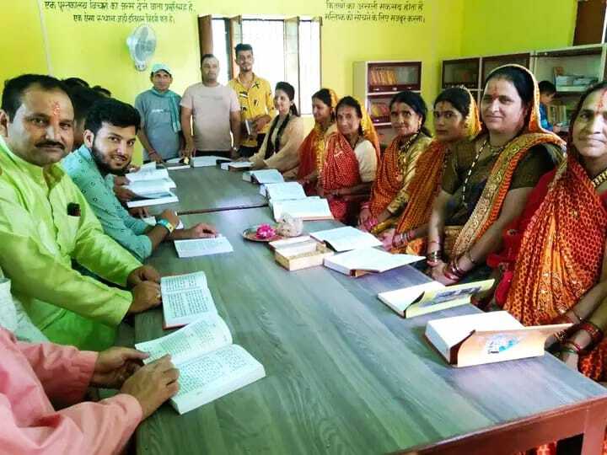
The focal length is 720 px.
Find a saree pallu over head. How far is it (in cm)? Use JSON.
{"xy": [503, 174], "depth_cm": 266.6}
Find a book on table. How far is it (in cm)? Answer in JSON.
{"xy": [487, 338], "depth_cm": 183.3}
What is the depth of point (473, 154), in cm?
292.3
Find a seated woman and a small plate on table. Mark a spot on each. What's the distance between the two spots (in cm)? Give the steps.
Seated woman: at (490, 176), depth ≈ 272.4 cm
Small plate on table: at (254, 234), depth ≈ 272.2 cm
Difference across the image ≈ 91.8 cm
Depth difference = 272.4 − 272.2 = 0.2 cm
Distance = √(difference across the image² + depth difference²) = √(91.8² + 0.2²) = 91.8 cm
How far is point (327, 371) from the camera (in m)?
1.860
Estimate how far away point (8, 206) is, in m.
2.086
